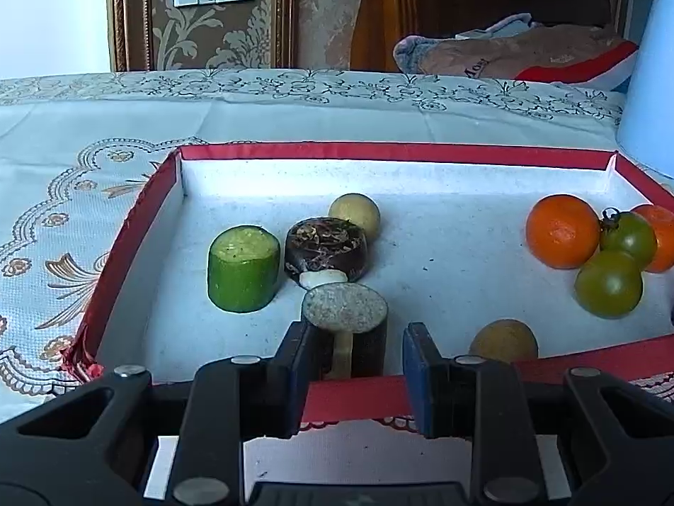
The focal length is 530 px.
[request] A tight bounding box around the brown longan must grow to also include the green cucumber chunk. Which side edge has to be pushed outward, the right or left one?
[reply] left
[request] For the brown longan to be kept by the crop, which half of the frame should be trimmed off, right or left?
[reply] left
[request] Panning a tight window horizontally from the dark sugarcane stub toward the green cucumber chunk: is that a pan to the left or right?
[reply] left
